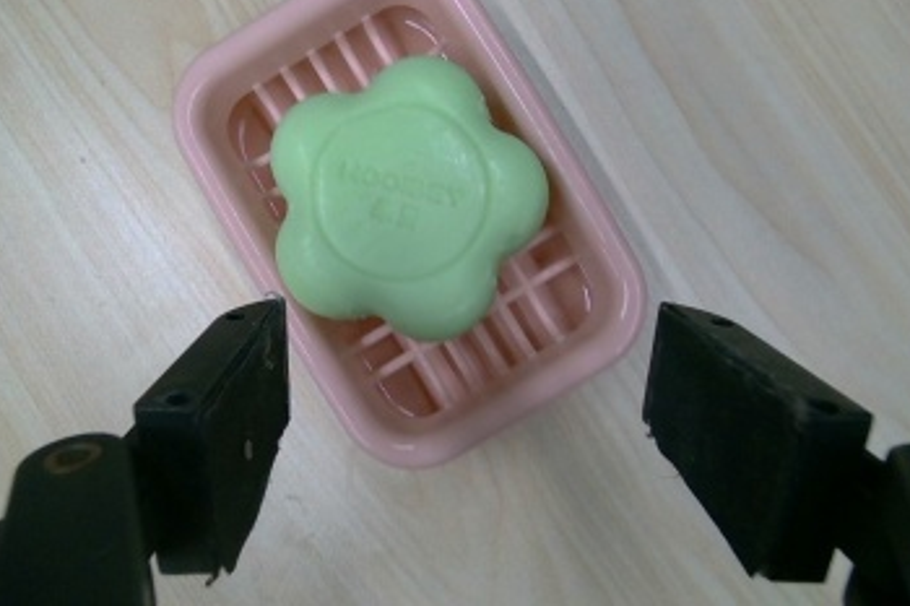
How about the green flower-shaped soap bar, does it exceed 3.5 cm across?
yes
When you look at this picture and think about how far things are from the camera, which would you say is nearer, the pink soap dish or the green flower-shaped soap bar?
the green flower-shaped soap bar
